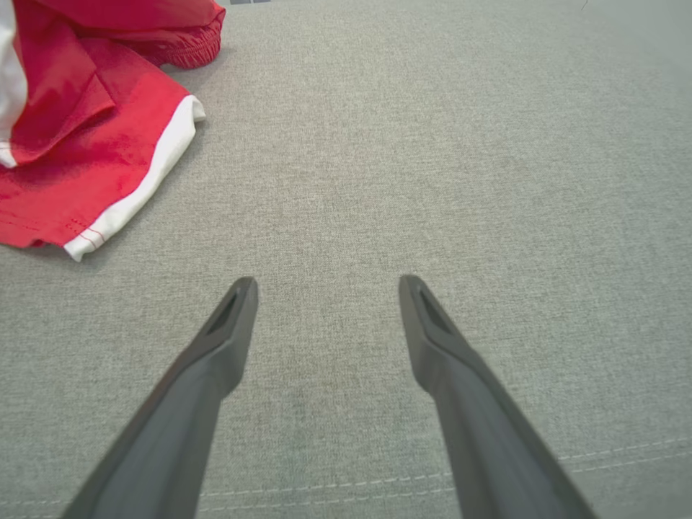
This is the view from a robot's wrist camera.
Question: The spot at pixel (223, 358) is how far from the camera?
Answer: 77 millimetres.

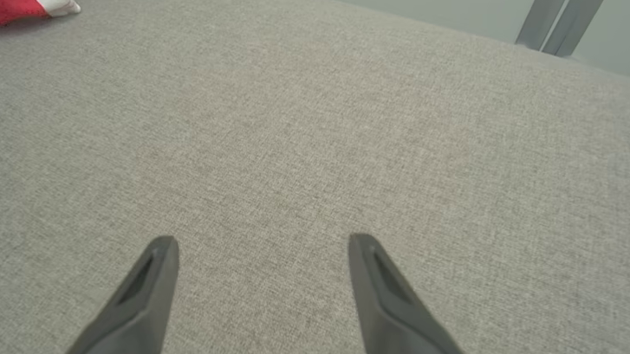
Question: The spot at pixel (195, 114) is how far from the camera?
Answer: 250 millimetres.

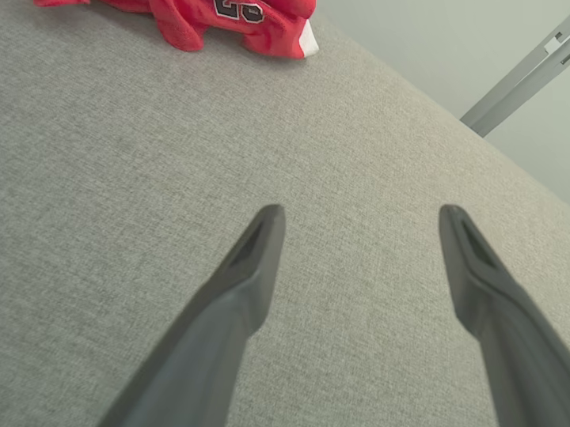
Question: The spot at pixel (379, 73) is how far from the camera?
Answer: 409 millimetres.

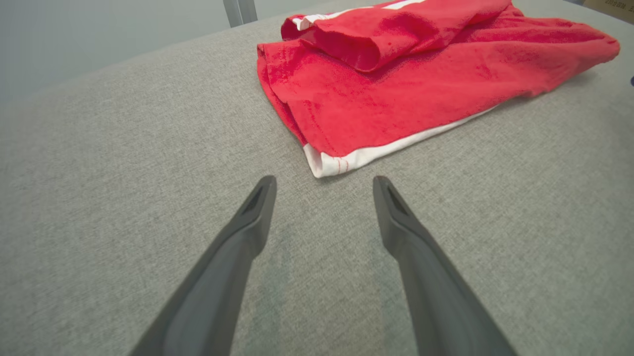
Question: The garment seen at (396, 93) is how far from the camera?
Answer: 178 millimetres.

